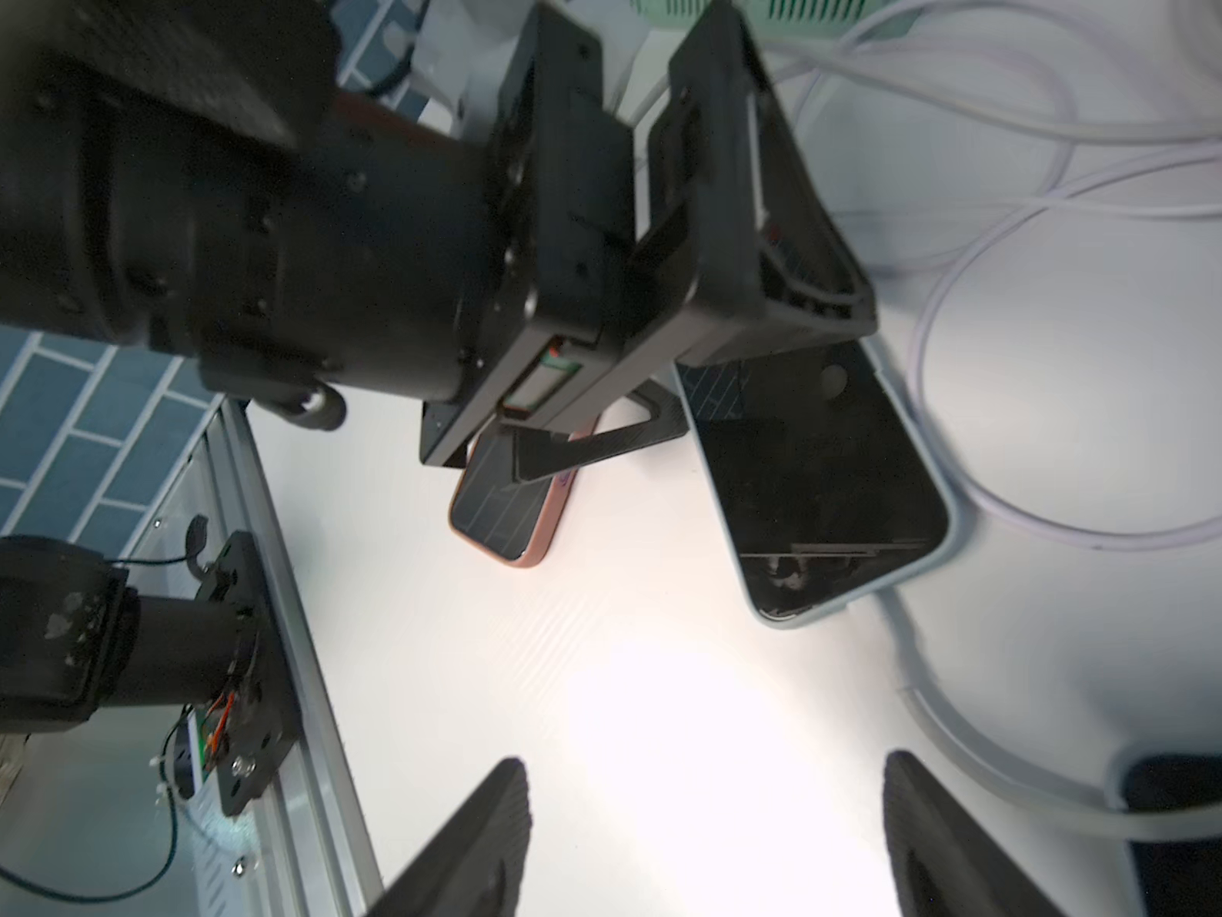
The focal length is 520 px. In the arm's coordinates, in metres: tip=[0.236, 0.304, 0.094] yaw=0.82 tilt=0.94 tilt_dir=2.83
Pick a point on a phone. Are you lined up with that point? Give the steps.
Phone: at (826, 479)
Where the gripper would land if lowered vertically: (822, 737)
Gap right in the picture ≈ 0.010 m
Gap up in the picture ≈ 0.076 m
Picture right, in the arm's axes = (cos(yaw), sin(yaw)) = (cos(0.82), sin(0.82)) = (0.682, 0.731)
Picture up, in the arm's axes = (-sin(yaw), cos(yaw)) = (-0.731, 0.682)
Move = gap right × picture right + gap up × picture up = 0.010 × (0.682, 0.731) + 0.076 × (-0.731, 0.682) = (-0.049, 0.059) m
Goal = tip + move = (0.236, 0.304) + (-0.049, 0.059) = (0.187, 0.363) m
Length of the move = √((-0.049)² + 0.059²) = 0.077 m
Lined up (within 0.02 m)? 0.077 ≥ 0.02, so no
